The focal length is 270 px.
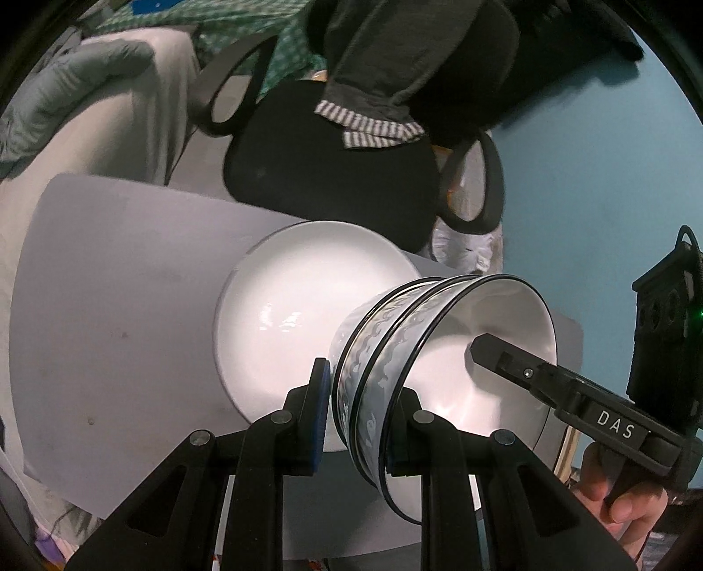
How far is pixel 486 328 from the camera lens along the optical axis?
0.139 m

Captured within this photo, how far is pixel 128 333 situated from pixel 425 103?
2.388ft

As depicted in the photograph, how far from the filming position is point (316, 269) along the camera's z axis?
21.0 cm

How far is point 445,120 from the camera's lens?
21.81 inches

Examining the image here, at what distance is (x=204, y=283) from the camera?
0.201 m

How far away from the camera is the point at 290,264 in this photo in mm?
199

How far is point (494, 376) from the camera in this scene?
0.463 ft

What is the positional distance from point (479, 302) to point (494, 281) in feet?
0.113

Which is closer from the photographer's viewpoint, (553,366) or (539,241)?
(553,366)

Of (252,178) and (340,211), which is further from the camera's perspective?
(340,211)

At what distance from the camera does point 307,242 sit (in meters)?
0.198

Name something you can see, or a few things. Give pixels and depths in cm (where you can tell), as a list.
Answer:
- white plate (289, 307): 20.5 cm
- grey table (110, 307)

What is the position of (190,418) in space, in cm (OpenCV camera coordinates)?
(-13.7, 10.5, 18.4)

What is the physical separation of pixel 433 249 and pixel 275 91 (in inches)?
24.16

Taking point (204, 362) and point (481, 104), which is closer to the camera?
point (204, 362)

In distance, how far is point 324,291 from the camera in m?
0.215

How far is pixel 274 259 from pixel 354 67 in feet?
1.798

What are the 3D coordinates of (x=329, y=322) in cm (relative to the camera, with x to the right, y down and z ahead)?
(-1.7, 2.1, 21.8)
